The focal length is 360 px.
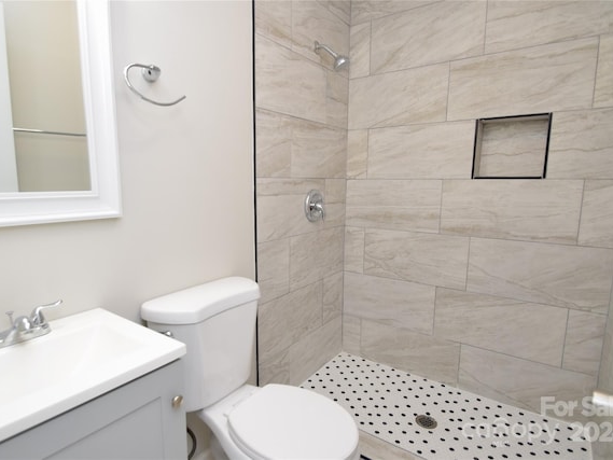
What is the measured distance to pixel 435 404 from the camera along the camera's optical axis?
200cm

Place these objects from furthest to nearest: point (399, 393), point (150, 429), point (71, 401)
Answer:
point (399, 393), point (150, 429), point (71, 401)

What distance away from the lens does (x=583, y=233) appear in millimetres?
1720

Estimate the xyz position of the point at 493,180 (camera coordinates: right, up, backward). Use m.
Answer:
(1.00, 0.26, -1.90)

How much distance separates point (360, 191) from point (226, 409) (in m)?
1.51

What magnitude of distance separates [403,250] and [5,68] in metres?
1.97

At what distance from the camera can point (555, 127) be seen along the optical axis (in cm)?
173

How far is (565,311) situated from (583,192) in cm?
60

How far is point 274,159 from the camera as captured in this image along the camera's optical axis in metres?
1.77

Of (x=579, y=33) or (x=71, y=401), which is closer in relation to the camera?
(x=71, y=401)

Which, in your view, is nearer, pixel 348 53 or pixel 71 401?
pixel 71 401

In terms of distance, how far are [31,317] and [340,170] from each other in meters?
1.77

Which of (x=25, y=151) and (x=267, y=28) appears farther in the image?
(x=267, y=28)

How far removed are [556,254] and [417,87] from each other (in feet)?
3.80

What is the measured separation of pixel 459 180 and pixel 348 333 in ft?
4.13

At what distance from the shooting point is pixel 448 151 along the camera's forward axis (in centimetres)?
201

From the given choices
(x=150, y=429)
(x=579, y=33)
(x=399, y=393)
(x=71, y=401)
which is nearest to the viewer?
(x=71, y=401)

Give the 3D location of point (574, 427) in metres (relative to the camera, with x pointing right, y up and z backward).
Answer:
(1.38, -1.02, -1.84)

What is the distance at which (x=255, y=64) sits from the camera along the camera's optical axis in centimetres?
162

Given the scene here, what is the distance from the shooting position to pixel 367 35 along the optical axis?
7.20 ft

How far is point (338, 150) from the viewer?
7.42ft

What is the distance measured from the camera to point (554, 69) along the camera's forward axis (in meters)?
1.71

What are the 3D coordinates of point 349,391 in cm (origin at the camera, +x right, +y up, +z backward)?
(26, -96, -212)
